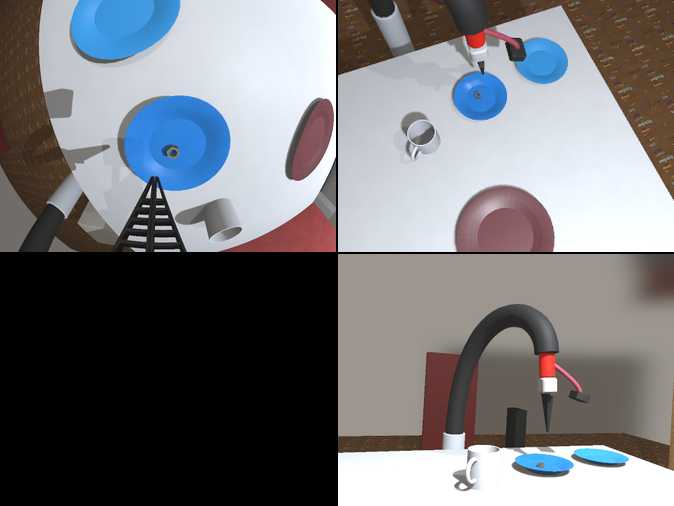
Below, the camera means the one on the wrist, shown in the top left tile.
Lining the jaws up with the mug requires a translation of 122 mm right and 168 mm down.
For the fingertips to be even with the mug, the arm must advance 27 mm.
